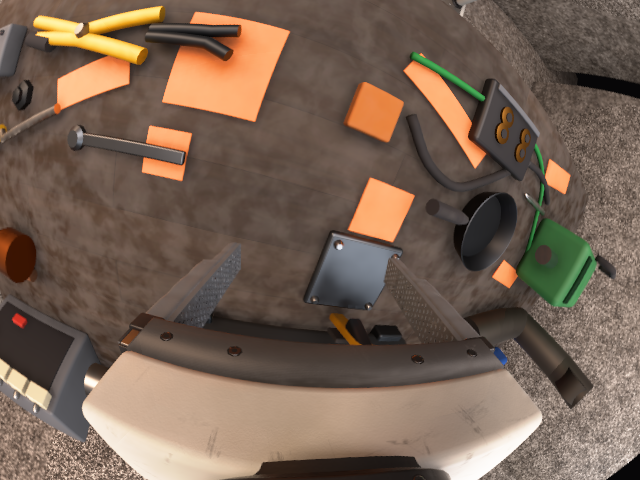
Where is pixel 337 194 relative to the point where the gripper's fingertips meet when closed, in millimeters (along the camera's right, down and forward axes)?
(28, -81, 108)

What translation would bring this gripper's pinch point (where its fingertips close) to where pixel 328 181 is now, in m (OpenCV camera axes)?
(0.016, -0.096, 0.098)

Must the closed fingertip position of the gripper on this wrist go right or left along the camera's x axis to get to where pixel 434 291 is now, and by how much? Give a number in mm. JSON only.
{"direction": "right", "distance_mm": 80}

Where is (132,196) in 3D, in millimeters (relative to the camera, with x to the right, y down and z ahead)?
(-251, -58, 253)

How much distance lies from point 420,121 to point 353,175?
0.126m

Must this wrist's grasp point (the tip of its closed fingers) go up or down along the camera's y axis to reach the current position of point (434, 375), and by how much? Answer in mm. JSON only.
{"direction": "down", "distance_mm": 21}

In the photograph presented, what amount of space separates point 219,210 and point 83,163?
0.227 meters

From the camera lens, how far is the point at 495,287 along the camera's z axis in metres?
0.516

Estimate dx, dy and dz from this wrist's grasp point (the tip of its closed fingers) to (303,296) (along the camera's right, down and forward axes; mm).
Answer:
(-22, 69, 171)

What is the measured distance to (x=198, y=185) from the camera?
10.67 inches

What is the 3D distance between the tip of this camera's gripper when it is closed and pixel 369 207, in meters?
0.155

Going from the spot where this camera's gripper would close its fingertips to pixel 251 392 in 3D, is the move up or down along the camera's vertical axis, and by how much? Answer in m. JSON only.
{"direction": "down", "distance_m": 0.017}

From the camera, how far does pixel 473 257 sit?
16.56 inches

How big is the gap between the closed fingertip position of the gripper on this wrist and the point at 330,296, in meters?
0.184

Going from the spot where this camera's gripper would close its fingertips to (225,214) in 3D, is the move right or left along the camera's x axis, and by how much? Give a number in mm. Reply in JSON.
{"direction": "left", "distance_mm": 118}

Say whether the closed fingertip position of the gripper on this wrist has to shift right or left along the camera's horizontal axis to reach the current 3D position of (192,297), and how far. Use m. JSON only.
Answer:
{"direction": "left", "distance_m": 0.059}

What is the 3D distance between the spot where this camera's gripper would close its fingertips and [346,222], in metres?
0.144

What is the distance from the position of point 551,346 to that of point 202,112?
945mm

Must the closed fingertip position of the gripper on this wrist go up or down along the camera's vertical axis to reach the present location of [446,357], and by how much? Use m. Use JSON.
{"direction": "down", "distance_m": 0.020}

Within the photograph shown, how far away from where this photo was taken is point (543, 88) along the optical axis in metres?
0.941
